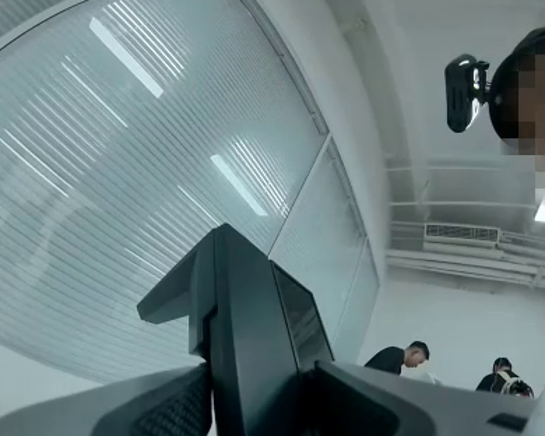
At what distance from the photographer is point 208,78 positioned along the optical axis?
2.253ft

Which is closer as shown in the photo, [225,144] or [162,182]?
[162,182]

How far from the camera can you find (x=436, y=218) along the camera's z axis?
2496 millimetres

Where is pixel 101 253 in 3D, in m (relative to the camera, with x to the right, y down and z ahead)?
(-0.427, 0.073, 0.429)

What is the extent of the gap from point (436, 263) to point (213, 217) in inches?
107.73

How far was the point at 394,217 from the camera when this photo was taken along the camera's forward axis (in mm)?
2808

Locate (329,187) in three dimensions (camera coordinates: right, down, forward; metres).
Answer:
(0.353, -0.193, 1.321)

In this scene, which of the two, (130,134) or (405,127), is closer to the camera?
(130,134)

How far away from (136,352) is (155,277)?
238 mm

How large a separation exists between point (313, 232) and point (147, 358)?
0.975 m

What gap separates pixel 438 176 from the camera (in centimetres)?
210.9

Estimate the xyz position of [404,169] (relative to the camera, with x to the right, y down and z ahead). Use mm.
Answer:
(1541, -608, 2308)

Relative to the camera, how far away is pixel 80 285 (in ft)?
1.247

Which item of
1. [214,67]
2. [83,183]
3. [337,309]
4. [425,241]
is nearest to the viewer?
[83,183]

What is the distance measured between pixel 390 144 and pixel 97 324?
280.4 cm

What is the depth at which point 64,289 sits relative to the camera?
0.350 m

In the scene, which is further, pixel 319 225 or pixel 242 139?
pixel 319 225

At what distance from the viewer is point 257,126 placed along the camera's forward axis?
86.9 centimetres

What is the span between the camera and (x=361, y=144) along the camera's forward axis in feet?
5.756

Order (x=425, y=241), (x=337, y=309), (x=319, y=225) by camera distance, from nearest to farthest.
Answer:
(x=319, y=225), (x=337, y=309), (x=425, y=241)

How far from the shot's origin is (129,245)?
1.596 ft

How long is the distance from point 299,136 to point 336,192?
484 mm

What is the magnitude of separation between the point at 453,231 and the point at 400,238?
852 mm
